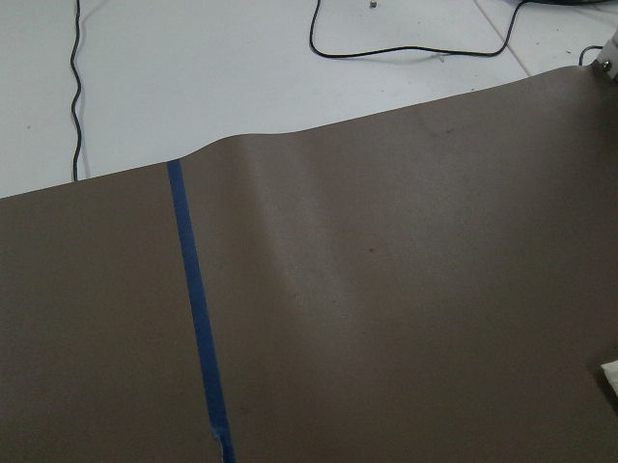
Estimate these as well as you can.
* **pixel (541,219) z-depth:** 32.1 centimetres
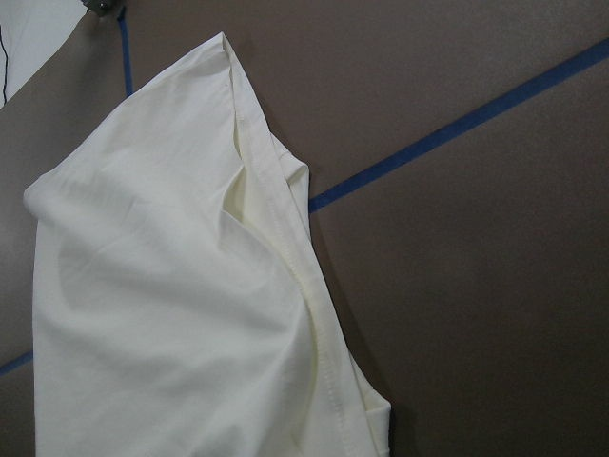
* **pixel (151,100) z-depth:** 41.4 centimetres
